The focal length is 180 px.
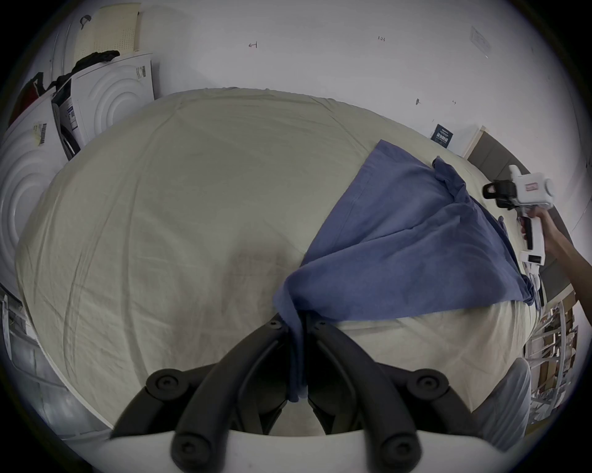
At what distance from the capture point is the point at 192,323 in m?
0.102

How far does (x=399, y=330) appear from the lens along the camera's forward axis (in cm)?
12.6

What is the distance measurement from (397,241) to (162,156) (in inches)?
13.70

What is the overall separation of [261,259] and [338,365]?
0.329 feet

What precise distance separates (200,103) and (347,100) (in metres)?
0.780

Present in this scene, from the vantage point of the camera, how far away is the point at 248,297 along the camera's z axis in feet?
0.397

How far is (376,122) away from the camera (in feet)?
1.700

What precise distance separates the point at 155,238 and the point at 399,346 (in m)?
0.243

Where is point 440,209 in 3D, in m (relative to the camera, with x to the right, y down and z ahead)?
(0.234, -0.045, 0.219)

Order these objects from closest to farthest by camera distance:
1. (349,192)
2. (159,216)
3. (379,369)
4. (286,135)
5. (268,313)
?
(379,369) → (268,313) → (159,216) → (349,192) → (286,135)

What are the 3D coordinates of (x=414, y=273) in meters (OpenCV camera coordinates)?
(0.125, 0.039, 0.156)

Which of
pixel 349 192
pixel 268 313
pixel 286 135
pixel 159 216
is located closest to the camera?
pixel 268 313

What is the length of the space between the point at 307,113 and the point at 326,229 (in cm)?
39.8

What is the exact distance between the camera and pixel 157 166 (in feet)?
0.613

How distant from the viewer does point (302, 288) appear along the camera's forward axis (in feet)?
0.408

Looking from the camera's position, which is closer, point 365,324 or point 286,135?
point 365,324

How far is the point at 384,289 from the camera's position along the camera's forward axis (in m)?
0.142

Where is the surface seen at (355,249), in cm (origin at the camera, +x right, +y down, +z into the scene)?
(5.3, 1.1, 15.2)

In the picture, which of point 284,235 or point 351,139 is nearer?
point 284,235

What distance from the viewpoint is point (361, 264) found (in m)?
0.148

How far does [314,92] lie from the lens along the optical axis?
2.438 feet

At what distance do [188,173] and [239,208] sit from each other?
9.6 cm

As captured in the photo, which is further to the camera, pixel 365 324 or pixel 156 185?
pixel 156 185
